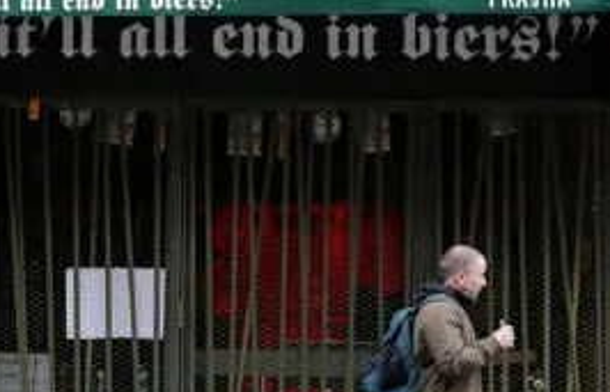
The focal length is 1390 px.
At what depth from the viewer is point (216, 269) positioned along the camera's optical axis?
846cm

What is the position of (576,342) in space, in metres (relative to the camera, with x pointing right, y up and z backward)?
(1.63, -0.88, -8.39)

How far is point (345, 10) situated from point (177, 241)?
5.93 ft

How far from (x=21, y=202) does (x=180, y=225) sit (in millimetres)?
994

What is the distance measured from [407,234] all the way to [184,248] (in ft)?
4.42

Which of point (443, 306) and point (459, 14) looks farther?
point (459, 14)

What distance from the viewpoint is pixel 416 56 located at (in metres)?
8.36

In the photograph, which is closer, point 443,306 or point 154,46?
point 443,306

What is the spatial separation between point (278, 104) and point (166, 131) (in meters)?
0.70

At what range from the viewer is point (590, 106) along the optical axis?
8431 millimetres

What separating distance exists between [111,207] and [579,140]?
2.87 metres

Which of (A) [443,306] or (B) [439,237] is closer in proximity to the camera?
(A) [443,306]

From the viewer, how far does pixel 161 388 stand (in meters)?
8.40

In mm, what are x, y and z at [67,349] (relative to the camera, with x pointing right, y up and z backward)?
(-1446, -936, -8459)

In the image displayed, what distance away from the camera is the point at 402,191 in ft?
27.7

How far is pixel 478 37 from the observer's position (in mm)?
8356

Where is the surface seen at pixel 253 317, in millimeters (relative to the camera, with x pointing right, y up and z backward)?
(-312, -735, -8418)

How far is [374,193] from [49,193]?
6.51ft

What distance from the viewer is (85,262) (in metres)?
8.45

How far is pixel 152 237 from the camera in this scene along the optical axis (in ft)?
27.7

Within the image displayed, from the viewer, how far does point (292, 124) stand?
8.45 meters
